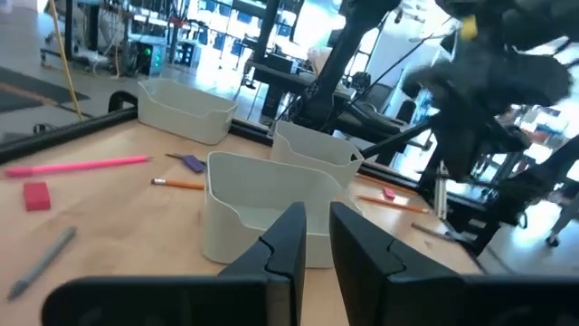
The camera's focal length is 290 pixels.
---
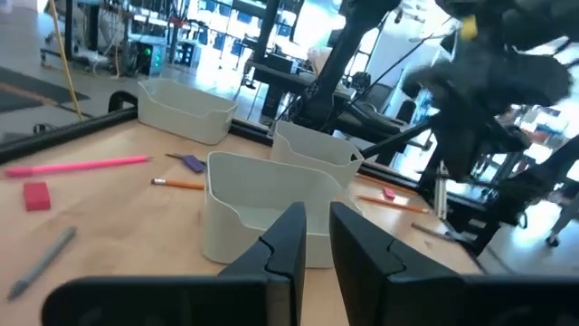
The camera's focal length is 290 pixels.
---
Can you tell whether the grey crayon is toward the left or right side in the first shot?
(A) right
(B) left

B

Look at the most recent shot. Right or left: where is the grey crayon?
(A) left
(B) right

A

